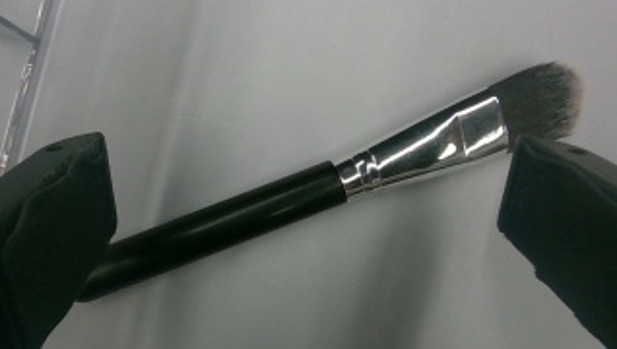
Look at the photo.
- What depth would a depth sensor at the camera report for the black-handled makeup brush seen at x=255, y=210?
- 4.1 inches, roughly.
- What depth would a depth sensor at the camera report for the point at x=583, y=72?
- 4.8 inches, roughly.
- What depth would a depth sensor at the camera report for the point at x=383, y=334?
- 4.5 inches, roughly.
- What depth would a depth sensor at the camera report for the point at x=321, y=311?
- 4.4 inches, roughly.
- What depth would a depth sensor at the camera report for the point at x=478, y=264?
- 4.6 inches, roughly.
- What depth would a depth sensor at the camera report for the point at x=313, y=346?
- 4.4 inches, roughly.
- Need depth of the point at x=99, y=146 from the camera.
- The camera is 3.0 inches from the point at x=99, y=146.
